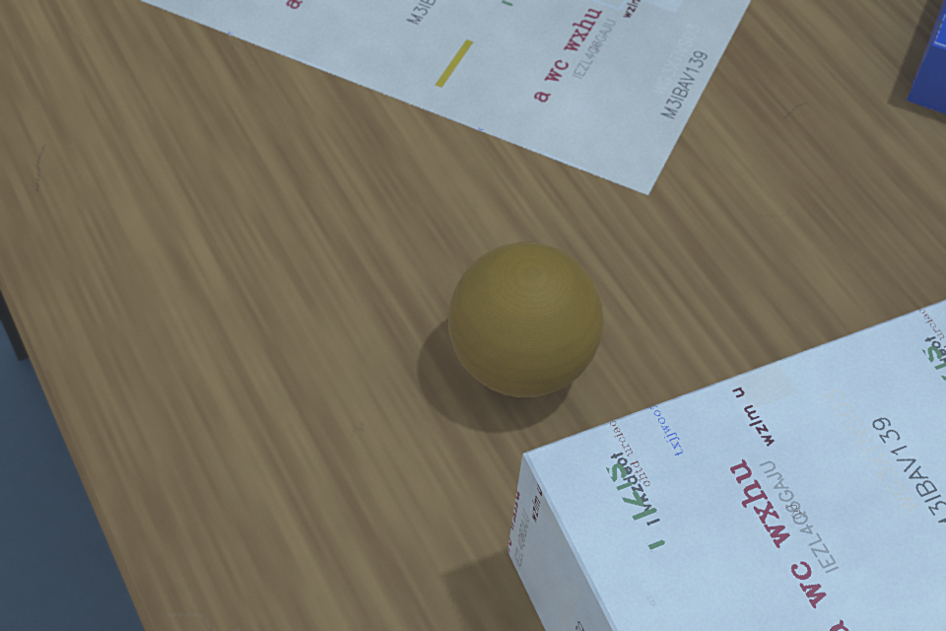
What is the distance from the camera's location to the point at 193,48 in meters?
0.446

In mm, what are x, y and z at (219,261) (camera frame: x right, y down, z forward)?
(-76, -16, 396)

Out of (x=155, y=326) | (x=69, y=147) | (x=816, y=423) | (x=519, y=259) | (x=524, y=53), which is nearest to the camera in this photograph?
(x=816, y=423)

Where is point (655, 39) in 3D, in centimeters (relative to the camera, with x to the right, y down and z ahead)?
(6.4, -9.6, 45.9)

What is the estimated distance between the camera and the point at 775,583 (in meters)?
0.285

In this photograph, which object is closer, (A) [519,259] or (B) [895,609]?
(B) [895,609]

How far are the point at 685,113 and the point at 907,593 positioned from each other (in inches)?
7.92

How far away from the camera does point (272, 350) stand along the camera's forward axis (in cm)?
37.8

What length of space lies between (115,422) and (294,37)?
15.8 cm

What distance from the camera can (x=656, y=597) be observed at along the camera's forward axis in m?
0.282

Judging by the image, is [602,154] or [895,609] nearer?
[895,609]

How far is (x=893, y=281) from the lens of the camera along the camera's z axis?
1.322 ft

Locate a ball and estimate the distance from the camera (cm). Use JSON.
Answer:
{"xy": [525, 319], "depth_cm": 34.1}

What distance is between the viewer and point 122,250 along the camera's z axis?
0.396 meters

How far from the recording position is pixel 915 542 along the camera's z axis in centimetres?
29.2

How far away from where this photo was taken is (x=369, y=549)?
0.344 m

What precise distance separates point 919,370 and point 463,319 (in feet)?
0.380

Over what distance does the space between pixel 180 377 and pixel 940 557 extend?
0.677 feet
